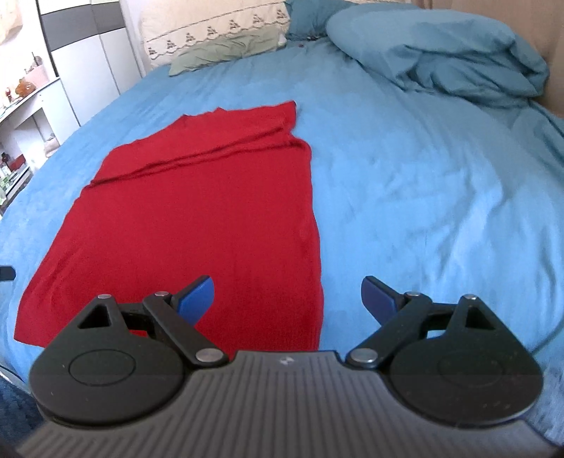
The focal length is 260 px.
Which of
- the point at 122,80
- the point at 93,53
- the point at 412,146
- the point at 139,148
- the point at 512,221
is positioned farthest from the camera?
the point at 122,80

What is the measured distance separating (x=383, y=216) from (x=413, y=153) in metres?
0.148

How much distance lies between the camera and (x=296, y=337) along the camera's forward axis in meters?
0.197

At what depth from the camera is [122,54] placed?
1.379 meters

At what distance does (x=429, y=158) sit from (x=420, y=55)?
1.113 ft

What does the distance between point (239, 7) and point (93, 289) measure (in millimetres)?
1677

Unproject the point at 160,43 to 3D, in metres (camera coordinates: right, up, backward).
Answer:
(-0.852, 1.233, -1.306)

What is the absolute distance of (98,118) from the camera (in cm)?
92.2

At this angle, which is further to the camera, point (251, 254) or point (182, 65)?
point (182, 65)

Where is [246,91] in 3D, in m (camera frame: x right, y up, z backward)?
(-0.123, 0.414, -0.728)

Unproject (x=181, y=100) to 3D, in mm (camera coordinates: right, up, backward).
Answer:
(-387, 461, -831)

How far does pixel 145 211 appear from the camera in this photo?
352 mm

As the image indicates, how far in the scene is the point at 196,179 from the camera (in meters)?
0.386

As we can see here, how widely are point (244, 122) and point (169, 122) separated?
302 mm

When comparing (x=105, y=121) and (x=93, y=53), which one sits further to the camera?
(x=93, y=53)

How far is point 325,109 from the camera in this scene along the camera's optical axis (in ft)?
1.665

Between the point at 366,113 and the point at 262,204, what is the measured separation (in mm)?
300

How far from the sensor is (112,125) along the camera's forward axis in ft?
2.669

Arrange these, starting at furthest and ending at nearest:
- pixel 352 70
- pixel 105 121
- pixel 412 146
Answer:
pixel 105 121 > pixel 352 70 > pixel 412 146

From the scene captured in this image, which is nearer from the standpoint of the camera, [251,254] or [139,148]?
[251,254]

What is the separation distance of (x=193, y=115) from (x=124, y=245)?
48.6cm

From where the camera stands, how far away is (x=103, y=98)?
1.270 meters

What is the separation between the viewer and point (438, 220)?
256 mm
